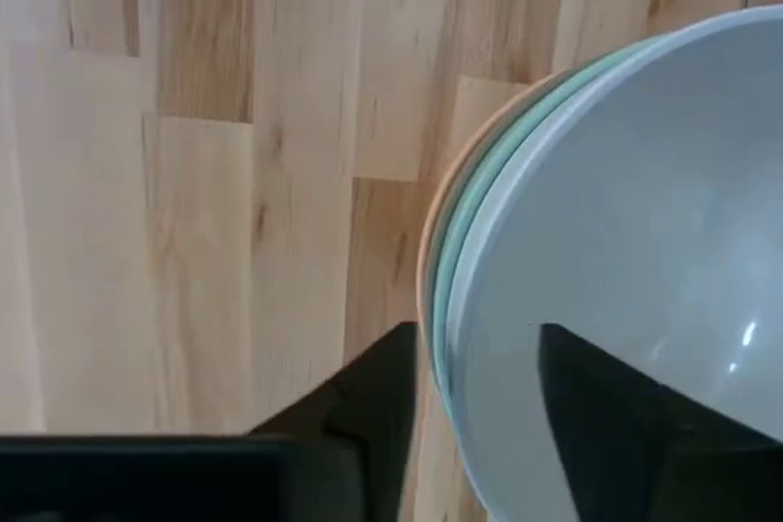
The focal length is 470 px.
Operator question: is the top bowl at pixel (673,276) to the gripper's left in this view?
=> No.
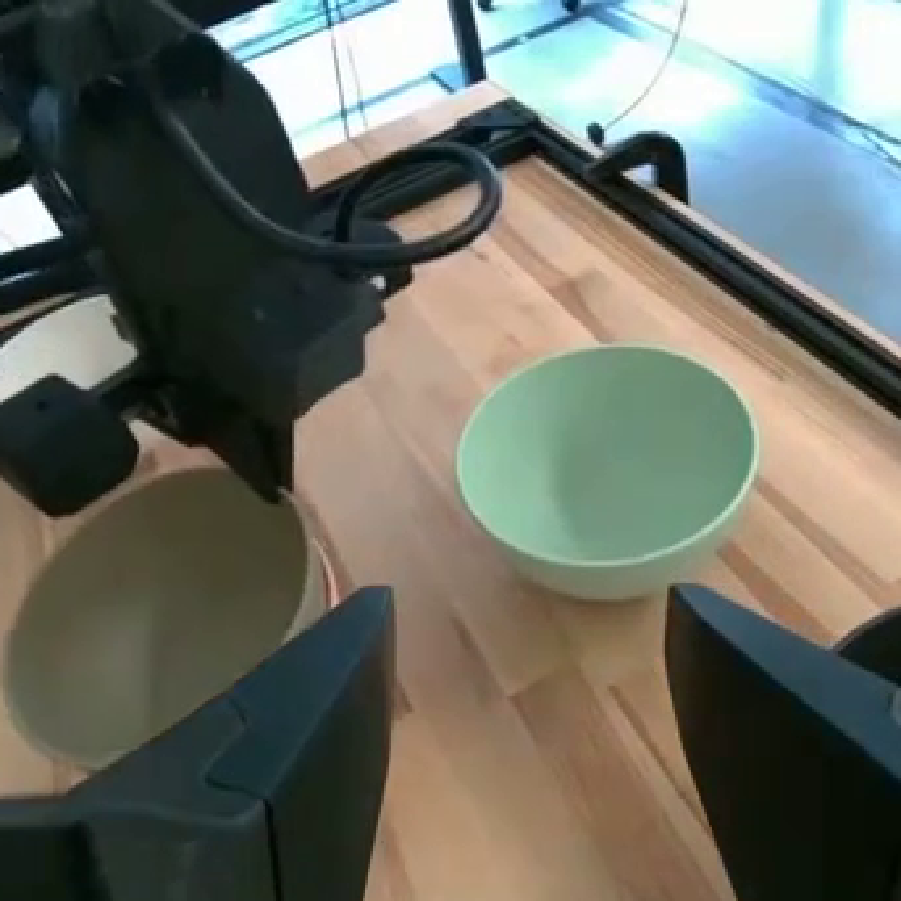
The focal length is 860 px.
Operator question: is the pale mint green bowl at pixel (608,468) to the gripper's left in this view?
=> No.
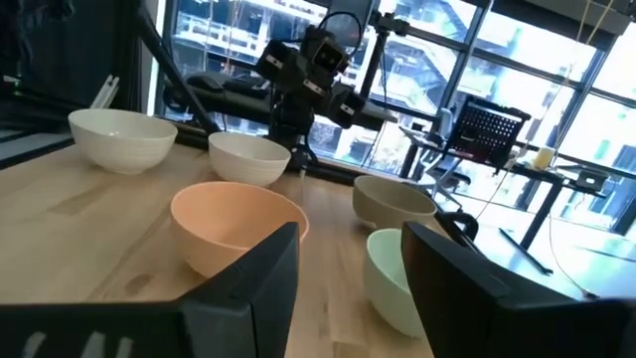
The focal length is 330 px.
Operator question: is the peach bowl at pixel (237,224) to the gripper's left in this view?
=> Yes.
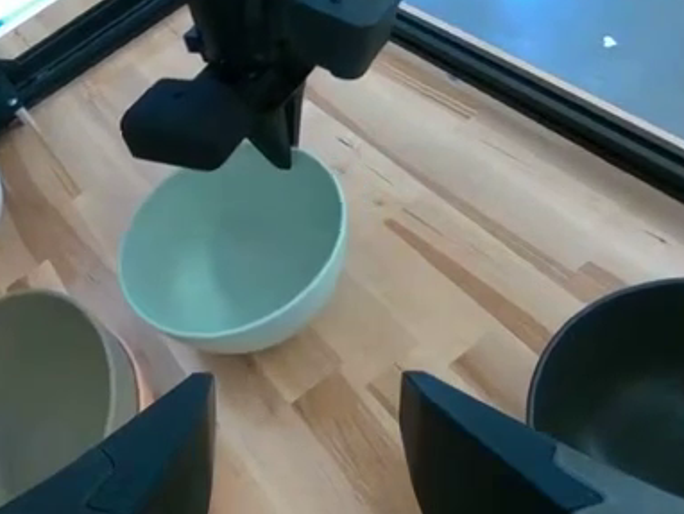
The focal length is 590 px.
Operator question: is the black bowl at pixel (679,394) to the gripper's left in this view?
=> No.
